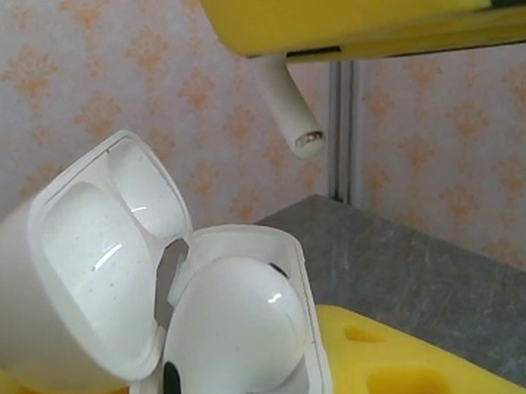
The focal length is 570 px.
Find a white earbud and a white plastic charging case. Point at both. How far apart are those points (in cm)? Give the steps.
White earbud: at (238, 336), depth ≈ 5.7 cm
White plastic charging case: at (64, 278), depth ≈ 5.5 cm
Gap in the image plane ≈ 1.8 cm
Depth gap = 5.7 - 5.5 = 0.2 cm
Total distance = sqrt(gap in the image plane^2 + depth gap^2) = sqrt(1.8^2 + 0.2^2) = 1.8 cm
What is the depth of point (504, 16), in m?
0.064
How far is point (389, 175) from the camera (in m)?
0.896
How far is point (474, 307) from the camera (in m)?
0.634
